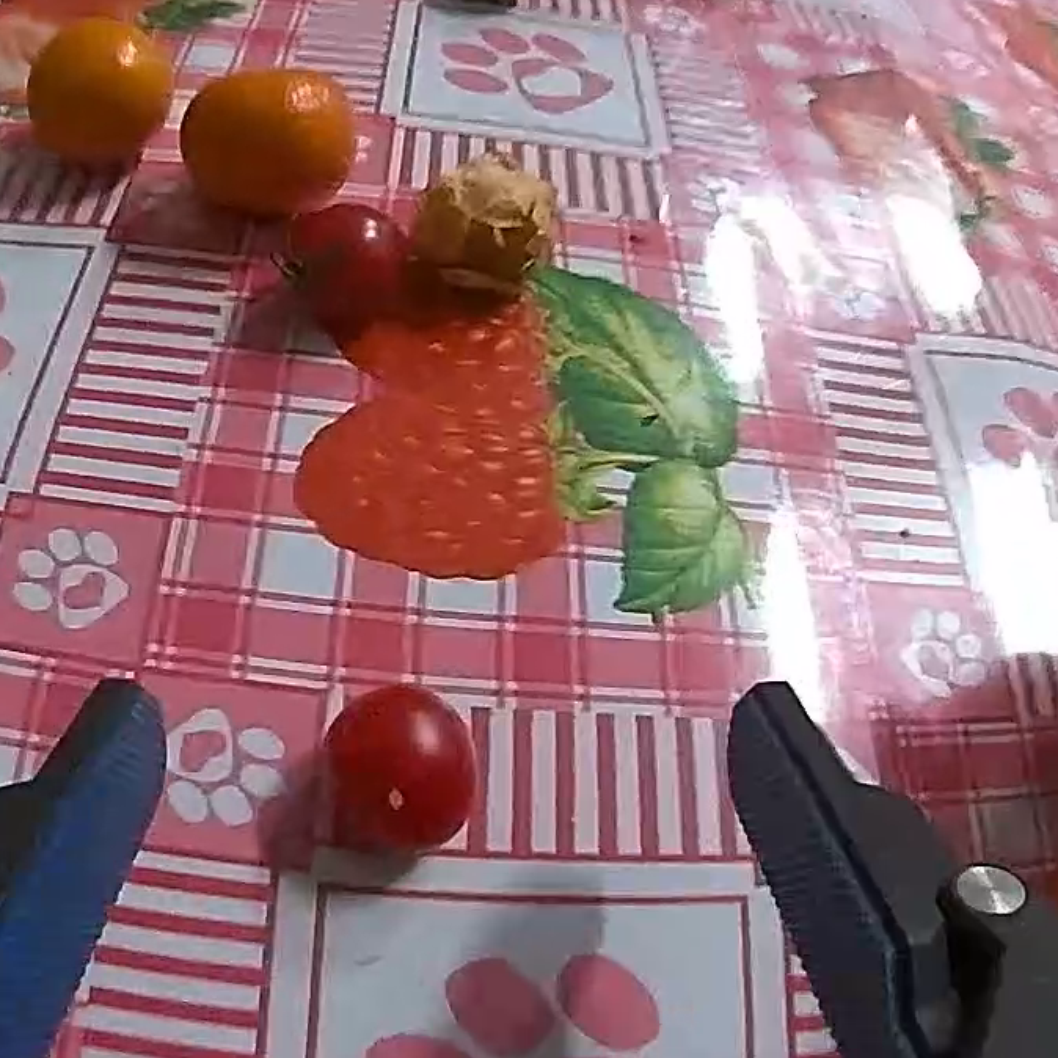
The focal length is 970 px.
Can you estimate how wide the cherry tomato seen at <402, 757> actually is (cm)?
2.0 centimetres
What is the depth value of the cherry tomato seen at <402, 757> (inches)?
4.9 inches
